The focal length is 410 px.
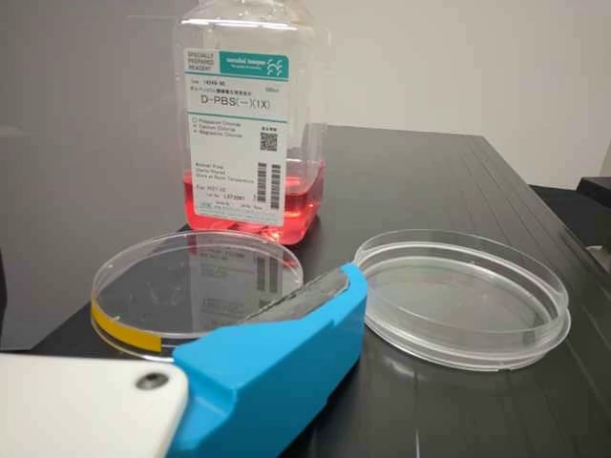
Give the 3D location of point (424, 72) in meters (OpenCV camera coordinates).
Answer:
(0.263, -0.348, 0.934)

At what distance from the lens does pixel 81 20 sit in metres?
0.660

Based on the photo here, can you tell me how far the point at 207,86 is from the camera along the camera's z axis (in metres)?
0.220

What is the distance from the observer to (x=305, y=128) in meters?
0.227

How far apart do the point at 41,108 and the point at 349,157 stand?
20.98 inches

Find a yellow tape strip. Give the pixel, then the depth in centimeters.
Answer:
[118, 327], 16.2 centimeters

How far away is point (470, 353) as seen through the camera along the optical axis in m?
0.157

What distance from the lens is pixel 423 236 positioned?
272 millimetres

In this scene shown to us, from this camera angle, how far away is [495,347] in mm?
159

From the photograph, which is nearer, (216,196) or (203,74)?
(203,74)

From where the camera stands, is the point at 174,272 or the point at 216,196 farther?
the point at 216,196

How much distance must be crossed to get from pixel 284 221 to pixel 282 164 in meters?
0.034

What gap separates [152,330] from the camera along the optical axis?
15.8 cm

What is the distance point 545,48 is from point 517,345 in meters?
0.939

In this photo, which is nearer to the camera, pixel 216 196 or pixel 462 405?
pixel 462 405

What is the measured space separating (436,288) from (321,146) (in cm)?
11.5

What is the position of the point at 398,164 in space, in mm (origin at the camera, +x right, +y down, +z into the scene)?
(98, -68, 443)

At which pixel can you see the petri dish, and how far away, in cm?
(463, 299), 20.5 cm

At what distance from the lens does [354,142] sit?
1.754 ft
